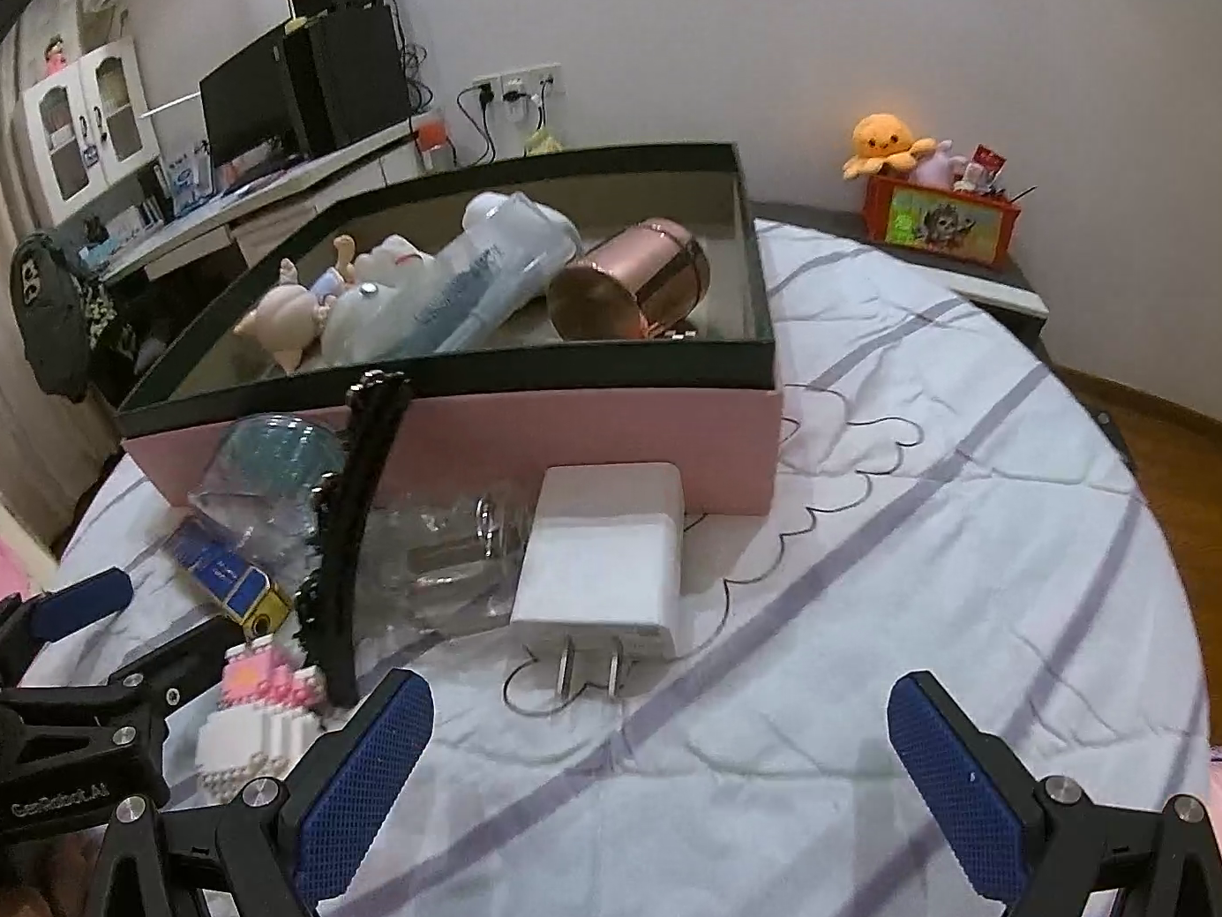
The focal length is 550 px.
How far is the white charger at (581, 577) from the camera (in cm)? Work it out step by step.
Actual size ≈ 3.9 cm
Edges: (521, 575), (679, 582)
Size in pixels = √((679 - 521)² + (582 - 575)²) = 158 px
Depth = focal length × actual size / size in pixels = 550 × 3.9 / 158 = 13.6 cm
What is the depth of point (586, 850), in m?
0.10
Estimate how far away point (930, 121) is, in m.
0.88
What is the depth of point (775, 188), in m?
1.13
